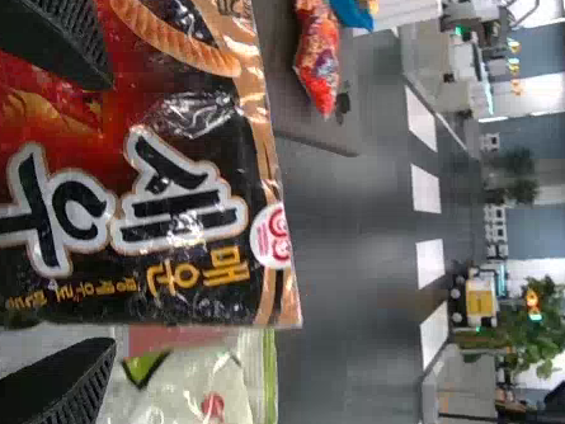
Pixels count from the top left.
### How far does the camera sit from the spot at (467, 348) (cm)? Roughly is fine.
Approximately 702 cm.

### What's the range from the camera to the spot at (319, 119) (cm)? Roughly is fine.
Approximately 121 cm.

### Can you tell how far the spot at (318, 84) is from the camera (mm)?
Approximately 1073 mm.

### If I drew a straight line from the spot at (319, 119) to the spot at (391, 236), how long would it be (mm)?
Approximately 3698 mm.

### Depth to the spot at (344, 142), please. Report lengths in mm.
Approximately 1394 mm.

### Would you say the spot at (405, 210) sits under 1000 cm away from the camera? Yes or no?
Yes.

